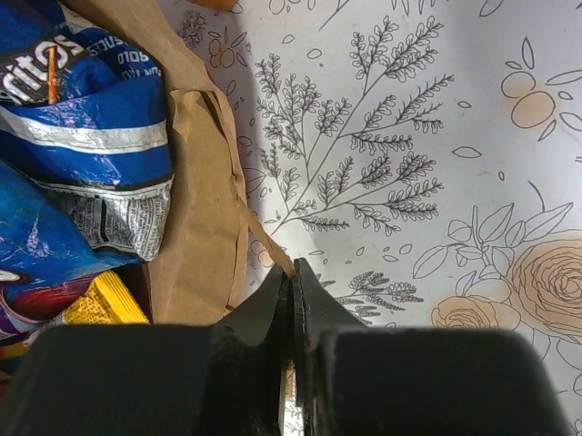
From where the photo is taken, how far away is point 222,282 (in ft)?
0.650

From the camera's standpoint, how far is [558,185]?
0.122 meters

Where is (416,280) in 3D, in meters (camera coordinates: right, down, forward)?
(0.054, 0.026, 0.158)

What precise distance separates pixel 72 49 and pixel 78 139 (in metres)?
0.036

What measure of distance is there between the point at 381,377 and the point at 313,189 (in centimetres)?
14.6

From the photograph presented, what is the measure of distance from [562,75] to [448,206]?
5.6 centimetres

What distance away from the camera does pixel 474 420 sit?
29 millimetres

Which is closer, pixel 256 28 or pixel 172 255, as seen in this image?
pixel 256 28

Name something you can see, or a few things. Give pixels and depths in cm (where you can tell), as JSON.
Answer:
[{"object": "tan handle", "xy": [265, 238]}, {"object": "yellow packet", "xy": [102, 304], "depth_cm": 19.9}]

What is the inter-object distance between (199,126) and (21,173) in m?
0.079

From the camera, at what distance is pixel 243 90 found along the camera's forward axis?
18.0 centimetres

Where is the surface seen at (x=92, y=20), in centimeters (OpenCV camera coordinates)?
(-9.2, -9.2, 15.9)

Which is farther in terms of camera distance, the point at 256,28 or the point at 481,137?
the point at 256,28

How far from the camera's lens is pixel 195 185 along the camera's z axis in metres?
0.188

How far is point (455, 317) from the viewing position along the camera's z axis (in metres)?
0.153

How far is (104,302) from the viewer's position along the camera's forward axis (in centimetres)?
19.9

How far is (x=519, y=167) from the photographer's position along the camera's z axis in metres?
0.126

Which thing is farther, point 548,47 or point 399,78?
point 399,78
